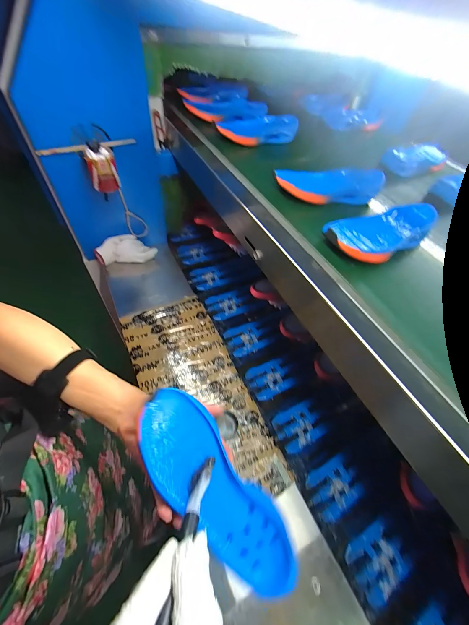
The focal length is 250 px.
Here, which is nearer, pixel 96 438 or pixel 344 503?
pixel 96 438

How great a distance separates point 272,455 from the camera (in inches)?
22.31

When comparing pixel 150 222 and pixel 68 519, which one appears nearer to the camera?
pixel 68 519

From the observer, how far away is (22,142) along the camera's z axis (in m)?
0.616

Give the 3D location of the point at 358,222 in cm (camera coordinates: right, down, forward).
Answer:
(21.2, -15.5, 43.6)

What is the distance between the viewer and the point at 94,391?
1.064ft

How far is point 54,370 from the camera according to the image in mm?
322

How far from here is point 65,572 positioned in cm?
29.8

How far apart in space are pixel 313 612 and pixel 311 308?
0.662 metres

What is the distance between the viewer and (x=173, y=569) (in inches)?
7.96

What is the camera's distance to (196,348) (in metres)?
0.700

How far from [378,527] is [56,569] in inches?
23.63

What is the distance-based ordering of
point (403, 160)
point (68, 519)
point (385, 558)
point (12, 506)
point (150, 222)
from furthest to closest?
point (150, 222), point (403, 160), point (385, 558), point (68, 519), point (12, 506)

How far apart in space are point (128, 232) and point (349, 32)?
32.64 inches

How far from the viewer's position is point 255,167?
597 mm

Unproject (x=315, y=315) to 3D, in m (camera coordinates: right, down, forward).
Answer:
(0.259, 0.009, 0.815)

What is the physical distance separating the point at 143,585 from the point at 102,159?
2.426 ft

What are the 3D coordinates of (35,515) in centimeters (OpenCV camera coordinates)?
(-21.0, 21.4, 26.8)

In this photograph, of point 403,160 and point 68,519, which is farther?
point 403,160

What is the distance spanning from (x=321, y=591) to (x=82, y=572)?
416 mm

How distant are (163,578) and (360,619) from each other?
0.481m

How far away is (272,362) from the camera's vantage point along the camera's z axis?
74.8 centimetres

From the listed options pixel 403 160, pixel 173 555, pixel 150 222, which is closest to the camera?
pixel 173 555
